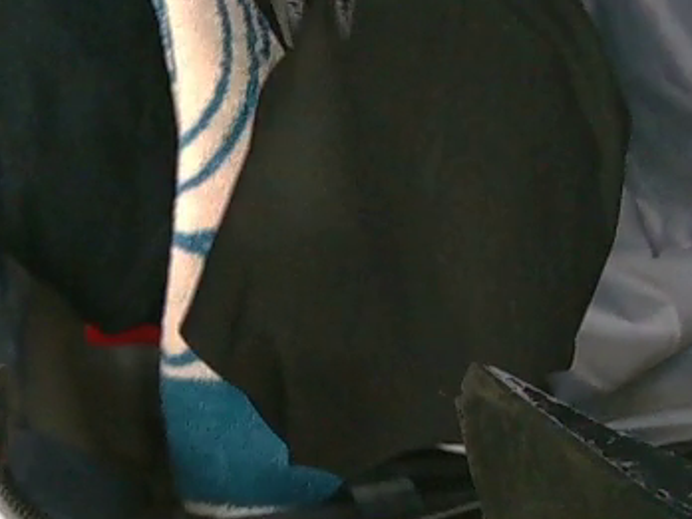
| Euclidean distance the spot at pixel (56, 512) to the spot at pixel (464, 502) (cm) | 13.8 |
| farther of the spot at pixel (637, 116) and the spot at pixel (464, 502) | spot at pixel (637, 116) |
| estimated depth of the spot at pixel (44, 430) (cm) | 23.0 |
